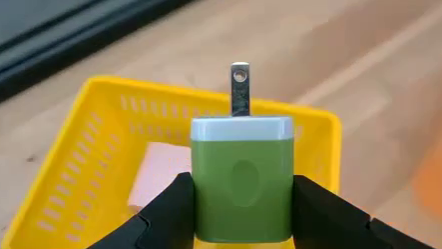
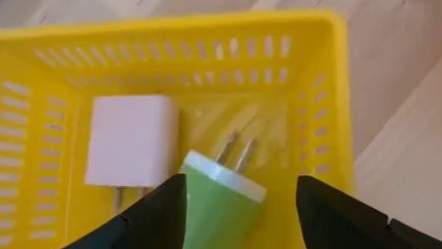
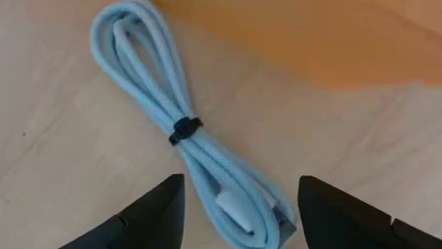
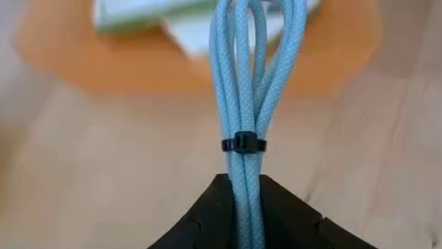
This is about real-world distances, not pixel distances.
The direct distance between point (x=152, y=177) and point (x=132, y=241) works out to 2.0 in.
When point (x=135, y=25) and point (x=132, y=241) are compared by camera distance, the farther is point (x=135, y=25).
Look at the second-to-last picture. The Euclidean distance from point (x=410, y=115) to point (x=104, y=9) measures 5.2 in.
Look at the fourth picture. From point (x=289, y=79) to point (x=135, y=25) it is 5.5 in.
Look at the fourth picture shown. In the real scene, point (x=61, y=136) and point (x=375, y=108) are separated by 10.4 in, point to point.
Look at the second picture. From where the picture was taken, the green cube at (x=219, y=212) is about 5.7 in away.
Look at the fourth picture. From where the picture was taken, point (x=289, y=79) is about 10.9 in away.
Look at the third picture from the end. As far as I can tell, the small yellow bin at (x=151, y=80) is 6.6 in from the camera.
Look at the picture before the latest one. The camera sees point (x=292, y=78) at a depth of 5.3 in.
